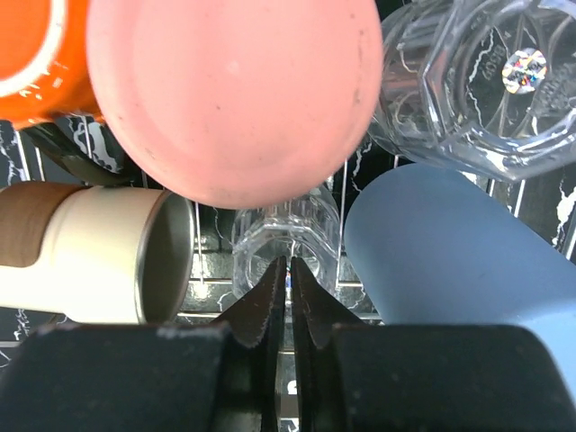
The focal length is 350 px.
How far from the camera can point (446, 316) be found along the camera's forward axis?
104 mm

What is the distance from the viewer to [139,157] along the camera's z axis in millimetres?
74

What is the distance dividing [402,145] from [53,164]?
22.1cm

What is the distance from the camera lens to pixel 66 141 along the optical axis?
134mm

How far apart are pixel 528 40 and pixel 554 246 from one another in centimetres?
20.0

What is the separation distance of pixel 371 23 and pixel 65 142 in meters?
0.123

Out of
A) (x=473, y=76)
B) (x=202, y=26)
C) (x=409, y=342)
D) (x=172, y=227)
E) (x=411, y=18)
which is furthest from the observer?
(x=172, y=227)

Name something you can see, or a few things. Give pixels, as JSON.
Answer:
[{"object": "clear glass", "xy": [477, 72]}]

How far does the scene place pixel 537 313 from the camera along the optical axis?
8.8 cm

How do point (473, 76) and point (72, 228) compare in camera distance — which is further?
point (72, 228)

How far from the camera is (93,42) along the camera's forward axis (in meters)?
0.067

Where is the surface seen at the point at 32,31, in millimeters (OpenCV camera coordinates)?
(-78, -57, 105)

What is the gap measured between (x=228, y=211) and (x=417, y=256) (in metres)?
0.144

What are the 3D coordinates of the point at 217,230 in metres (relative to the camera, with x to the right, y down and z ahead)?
(-0.052, 0.008, 0.247)

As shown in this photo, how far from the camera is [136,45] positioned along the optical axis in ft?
0.218

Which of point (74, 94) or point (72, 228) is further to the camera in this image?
point (72, 228)

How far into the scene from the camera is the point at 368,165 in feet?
0.759

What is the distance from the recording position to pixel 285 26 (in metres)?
0.065
